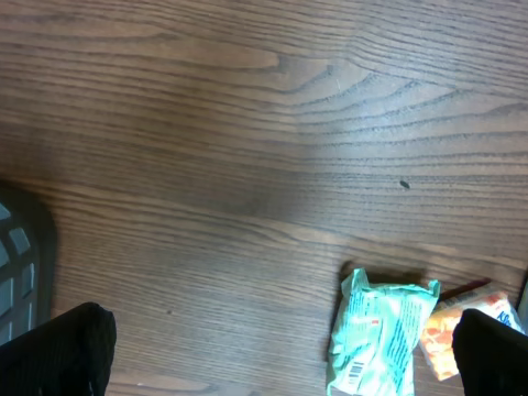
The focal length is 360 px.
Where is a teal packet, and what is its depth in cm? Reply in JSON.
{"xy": [385, 309], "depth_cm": 26.8}
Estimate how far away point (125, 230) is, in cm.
28.6
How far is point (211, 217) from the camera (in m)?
0.282
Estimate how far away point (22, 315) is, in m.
0.244
